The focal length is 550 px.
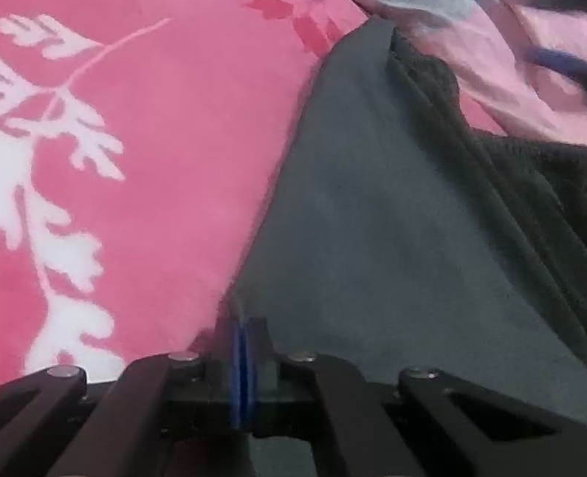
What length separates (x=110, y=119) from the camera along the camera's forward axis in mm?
194

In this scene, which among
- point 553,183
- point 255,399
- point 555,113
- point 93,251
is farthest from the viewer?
point 555,113

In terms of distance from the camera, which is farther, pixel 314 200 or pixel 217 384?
pixel 314 200

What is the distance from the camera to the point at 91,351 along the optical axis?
13.1cm

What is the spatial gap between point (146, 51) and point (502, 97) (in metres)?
0.447

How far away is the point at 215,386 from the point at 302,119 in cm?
20.2

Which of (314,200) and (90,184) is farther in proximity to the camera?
(314,200)

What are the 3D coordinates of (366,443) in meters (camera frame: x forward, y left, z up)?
(0.075, -0.011, -0.029)

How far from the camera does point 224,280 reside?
0.585 ft

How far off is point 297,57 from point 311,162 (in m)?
0.142

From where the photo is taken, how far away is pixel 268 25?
1.230ft

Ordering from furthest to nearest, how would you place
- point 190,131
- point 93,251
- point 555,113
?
point 555,113 → point 190,131 → point 93,251

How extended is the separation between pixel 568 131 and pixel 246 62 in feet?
1.545

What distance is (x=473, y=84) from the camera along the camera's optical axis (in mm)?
565

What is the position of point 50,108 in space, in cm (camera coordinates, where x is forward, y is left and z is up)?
(17.6, 8.4, 4.5)

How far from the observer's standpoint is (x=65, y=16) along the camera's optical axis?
0.731 feet

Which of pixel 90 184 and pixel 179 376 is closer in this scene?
pixel 179 376

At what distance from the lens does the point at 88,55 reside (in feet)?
0.700

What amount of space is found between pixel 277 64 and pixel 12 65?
188 millimetres

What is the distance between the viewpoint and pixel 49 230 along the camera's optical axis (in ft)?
0.473

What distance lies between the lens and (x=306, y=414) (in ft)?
0.328

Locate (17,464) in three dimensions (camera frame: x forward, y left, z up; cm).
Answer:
(6.5, 3.7, -3.2)

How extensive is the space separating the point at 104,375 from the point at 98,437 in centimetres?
6.0
